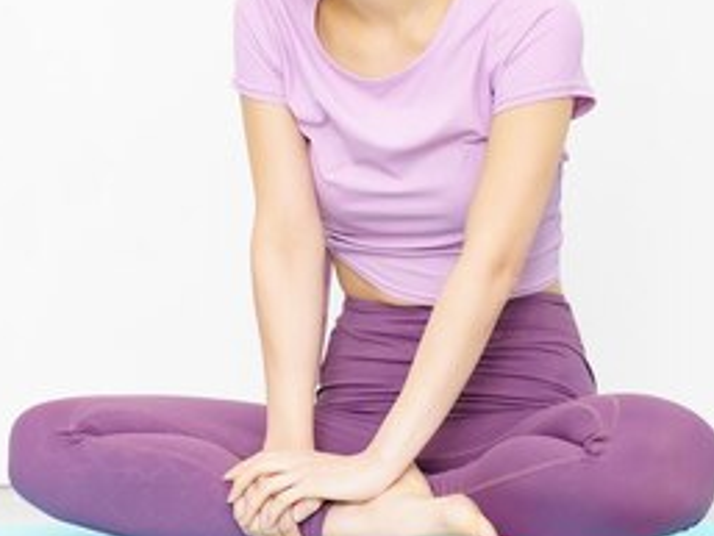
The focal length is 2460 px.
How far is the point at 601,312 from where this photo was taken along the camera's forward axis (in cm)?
457

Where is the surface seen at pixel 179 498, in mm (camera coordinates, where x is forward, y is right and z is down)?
(2998, -217, 281)

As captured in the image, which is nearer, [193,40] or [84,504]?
[84,504]

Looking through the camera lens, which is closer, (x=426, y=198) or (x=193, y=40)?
(x=426, y=198)

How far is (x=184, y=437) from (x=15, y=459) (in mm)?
230

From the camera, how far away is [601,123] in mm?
4591

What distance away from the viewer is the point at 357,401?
3.22m

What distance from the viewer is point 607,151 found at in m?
4.59

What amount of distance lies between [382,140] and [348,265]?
20 centimetres

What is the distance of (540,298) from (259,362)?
4.72ft

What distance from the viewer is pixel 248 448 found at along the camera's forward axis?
3188mm

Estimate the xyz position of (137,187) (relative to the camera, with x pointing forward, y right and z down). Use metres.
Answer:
(4.62, -0.41, -0.15)

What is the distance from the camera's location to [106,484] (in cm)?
305

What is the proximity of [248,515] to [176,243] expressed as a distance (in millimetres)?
1720

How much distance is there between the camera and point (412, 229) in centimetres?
320

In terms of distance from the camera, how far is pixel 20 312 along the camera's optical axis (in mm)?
4621

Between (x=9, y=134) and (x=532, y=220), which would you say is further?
(x=9, y=134)

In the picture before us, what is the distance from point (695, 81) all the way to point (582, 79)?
1.55 meters

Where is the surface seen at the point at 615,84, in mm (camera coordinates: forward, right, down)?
(4585, 480, -341)

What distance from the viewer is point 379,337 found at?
10.5 feet

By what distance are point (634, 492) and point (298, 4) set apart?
85 centimetres
